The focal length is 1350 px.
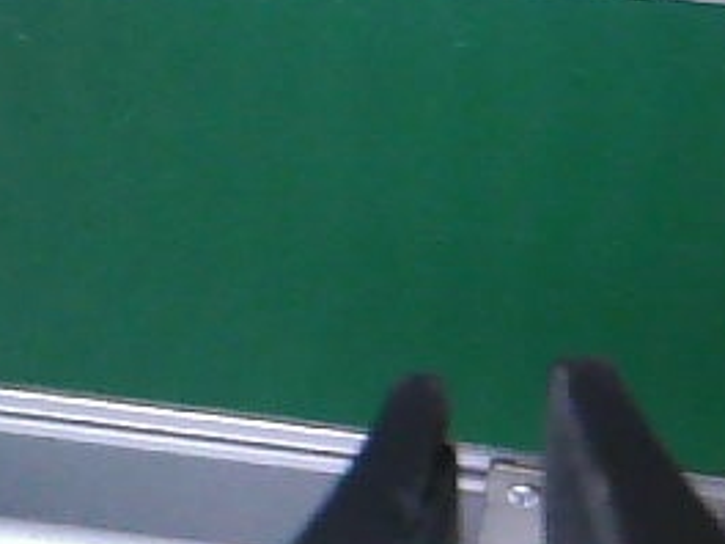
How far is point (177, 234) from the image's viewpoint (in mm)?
339

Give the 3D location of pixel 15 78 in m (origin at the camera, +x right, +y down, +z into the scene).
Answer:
(-0.091, -0.052, 0.365)

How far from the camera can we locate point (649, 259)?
1.103 ft

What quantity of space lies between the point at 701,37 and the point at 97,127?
169 millimetres

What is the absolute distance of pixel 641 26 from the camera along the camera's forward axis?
0.38 m

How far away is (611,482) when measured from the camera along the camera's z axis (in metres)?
0.09

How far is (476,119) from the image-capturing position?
360 mm

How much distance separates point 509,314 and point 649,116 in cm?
7.5

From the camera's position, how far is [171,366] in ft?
1.05

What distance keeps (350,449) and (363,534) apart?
8.92 inches

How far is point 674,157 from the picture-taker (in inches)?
13.92

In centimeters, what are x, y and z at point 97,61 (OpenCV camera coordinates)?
(-7.1, -5.7, 36.9)

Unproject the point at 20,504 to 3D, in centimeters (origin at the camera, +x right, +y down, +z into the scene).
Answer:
(-8.5, 5.7, 36.3)

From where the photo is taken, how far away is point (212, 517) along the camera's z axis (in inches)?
13.95

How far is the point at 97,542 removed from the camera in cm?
37.0

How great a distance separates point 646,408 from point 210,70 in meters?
0.15

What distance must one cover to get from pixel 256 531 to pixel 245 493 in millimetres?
26
